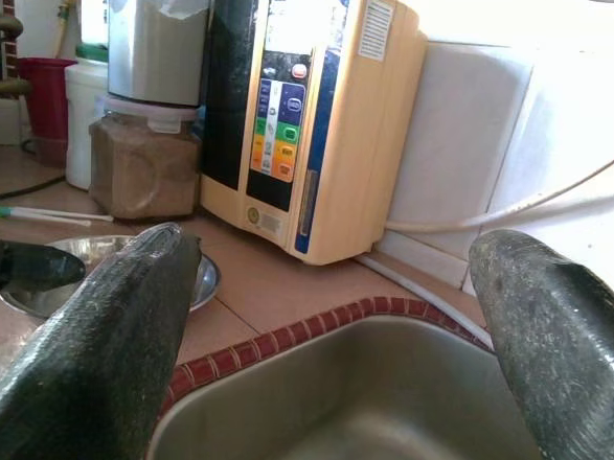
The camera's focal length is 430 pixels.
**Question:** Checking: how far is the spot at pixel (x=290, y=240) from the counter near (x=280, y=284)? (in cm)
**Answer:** 5.2 cm

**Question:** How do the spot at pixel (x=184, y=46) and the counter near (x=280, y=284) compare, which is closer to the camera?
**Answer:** the counter near (x=280, y=284)

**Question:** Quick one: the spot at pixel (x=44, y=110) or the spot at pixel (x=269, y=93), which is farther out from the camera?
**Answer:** the spot at pixel (x=44, y=110)

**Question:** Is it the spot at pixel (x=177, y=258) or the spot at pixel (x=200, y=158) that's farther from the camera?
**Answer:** the spot at pixel (x=200, y=158)

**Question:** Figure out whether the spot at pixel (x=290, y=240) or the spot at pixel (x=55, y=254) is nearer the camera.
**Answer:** the spot at pixel (x=55, y=254)

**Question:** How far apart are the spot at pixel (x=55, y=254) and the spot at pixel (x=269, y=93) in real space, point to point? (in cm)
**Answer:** 27.9 cm

